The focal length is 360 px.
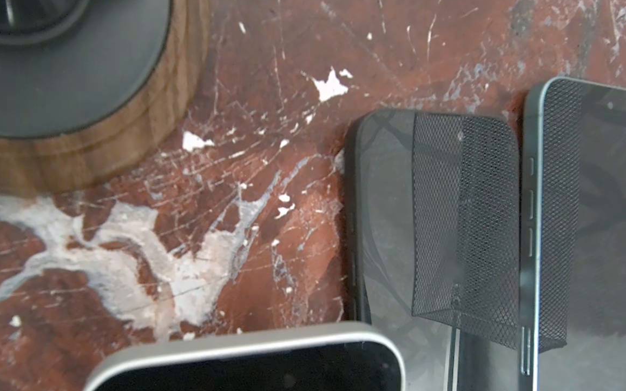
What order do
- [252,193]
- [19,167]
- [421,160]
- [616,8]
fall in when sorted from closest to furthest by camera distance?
[19,167] < [252,193] < [421,160] < [616,8]

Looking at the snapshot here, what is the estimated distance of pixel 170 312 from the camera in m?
0.10

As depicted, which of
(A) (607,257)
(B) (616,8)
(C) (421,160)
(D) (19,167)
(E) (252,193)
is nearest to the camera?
(D) (19,167)

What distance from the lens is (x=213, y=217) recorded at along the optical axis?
4.11 inches

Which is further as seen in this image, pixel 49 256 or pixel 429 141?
pixel 429 141

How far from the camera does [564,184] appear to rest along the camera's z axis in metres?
0.17

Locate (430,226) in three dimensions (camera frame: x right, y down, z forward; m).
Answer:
(0.039, 0.011, 0.133)

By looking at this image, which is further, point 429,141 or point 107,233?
point 429,141

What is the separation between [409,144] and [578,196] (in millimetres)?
92

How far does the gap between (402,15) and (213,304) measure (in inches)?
4.58

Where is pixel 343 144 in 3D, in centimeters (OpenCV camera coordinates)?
(0.9, -1.5, 12.9)

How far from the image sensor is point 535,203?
0.536 ft

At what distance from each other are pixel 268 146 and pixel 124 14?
0.163ft

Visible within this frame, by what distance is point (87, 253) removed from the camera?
0.09 metres

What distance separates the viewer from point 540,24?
184 millimetres

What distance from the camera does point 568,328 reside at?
0.17 m

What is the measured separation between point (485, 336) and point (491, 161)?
0.06 m

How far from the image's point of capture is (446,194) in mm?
137

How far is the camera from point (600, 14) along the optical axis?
20.6 cm

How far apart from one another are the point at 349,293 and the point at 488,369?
67mm

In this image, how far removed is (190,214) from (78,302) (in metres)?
0.04

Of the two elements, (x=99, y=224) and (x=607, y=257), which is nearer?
(x=99, y=224)

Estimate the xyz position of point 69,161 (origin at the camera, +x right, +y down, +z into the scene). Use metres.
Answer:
(-0.058, -0.008, 0.081)
